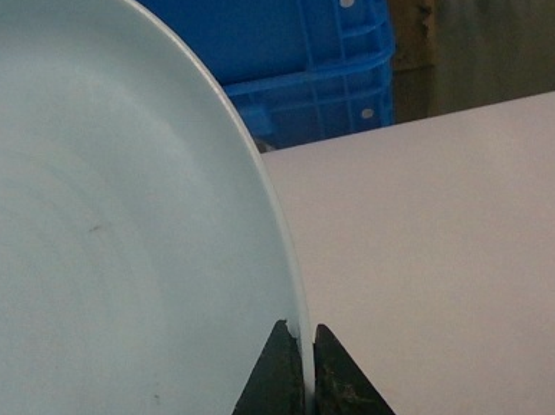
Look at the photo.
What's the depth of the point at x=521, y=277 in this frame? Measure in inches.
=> about 14.3 inches
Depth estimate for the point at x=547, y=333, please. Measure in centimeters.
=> about 33.4 centimeters
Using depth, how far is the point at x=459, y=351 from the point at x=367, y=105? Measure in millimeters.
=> about 237 millimeters
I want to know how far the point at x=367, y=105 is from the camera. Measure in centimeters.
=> about 49.9 centimeters
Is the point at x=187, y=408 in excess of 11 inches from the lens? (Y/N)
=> N
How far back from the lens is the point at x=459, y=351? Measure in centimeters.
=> about 33.7 centimeters
